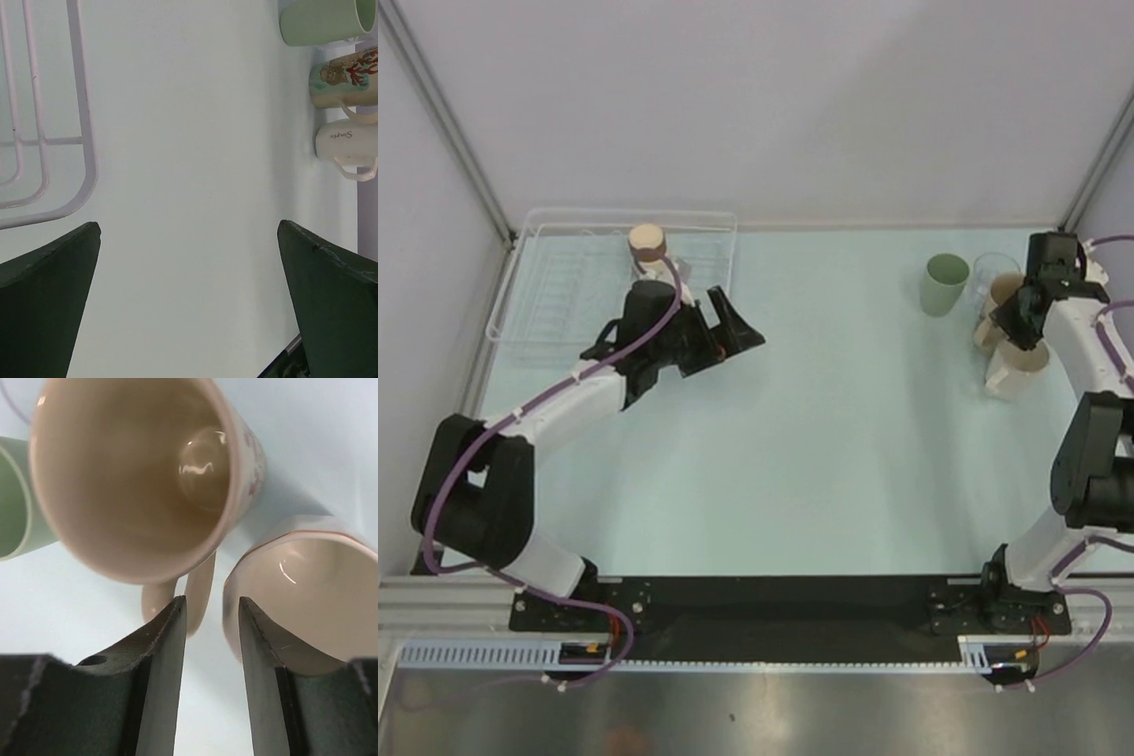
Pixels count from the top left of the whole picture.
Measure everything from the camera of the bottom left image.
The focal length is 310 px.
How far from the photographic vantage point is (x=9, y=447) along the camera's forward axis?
0.604 feet

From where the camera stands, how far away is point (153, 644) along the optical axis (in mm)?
91

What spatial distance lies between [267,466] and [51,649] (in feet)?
1.029

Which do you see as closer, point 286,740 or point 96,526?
point 286,740

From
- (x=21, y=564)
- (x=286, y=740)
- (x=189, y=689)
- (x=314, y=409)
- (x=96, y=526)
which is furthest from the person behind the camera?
(x=21, y=564)

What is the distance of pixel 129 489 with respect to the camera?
0.181 m

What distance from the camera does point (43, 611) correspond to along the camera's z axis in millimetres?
359

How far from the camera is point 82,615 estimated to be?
342 millimetres

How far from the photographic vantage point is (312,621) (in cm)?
20.2

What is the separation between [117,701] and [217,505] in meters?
0.206

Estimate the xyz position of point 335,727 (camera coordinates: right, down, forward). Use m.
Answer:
(0.019, 0.021, 0.038)

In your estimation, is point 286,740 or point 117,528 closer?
point 286,740

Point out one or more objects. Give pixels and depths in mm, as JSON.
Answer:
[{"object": "beige cup", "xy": [132, 465], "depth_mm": 185}]

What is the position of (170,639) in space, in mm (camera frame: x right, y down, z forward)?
(-6, 24, 103)

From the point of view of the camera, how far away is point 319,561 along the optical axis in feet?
0.751

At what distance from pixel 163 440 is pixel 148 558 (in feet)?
0.324

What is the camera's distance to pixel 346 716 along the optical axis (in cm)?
3.4

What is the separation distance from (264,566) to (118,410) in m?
0.143
